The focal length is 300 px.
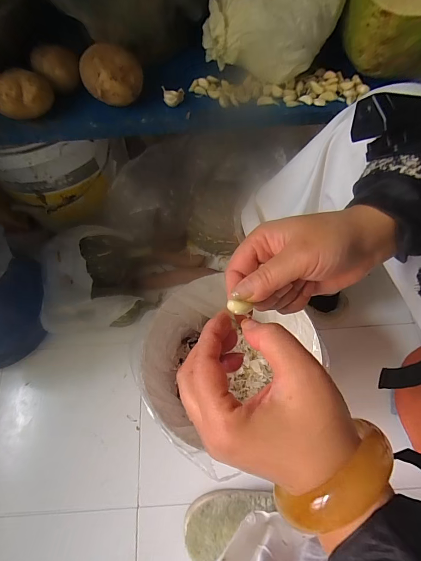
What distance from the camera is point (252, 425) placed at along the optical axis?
6.13 inches

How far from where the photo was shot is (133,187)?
1.895 feet

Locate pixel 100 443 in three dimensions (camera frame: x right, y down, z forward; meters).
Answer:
(-0.218, 0.322, 0.600)

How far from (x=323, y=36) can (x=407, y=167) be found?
0.297 metres

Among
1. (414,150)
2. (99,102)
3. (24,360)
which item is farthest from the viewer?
(24,360)

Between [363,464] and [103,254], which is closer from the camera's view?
[363,464]

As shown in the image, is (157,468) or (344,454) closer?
(344,454)

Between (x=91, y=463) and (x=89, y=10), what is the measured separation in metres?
0.723

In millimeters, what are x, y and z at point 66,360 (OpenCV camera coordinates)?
(-319, 177, 673)

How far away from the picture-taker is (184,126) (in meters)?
0.444

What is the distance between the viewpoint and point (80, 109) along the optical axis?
17.17 inches

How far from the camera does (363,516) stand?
143mm

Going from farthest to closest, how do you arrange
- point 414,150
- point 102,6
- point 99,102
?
1. point 99,102
2. point 102,6
3. point 414,150

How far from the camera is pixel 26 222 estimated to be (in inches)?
27.88

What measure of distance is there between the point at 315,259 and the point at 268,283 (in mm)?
34

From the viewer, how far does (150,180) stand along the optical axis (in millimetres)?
601

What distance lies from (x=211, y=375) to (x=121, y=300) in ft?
1.576

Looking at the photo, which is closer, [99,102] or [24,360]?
[99,102]

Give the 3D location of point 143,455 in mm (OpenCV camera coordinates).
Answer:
(-130, 338, 587)

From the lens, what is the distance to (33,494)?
0.560m

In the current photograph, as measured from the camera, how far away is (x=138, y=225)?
0.606 m

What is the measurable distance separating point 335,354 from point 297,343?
547 mm

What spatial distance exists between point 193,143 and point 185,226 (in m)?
0.167
